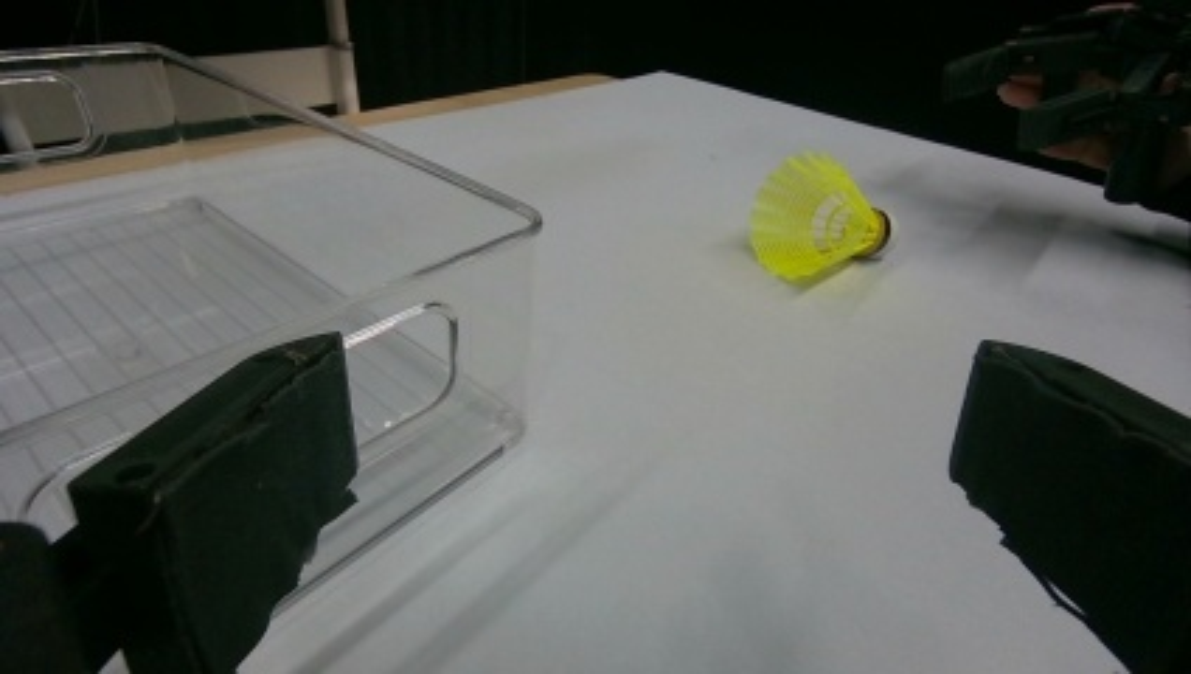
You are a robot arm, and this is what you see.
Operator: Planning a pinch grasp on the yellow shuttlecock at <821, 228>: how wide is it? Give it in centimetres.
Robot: Around 6.2 centimetres across.
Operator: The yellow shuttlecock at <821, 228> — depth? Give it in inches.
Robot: It's 12.8 inches away.
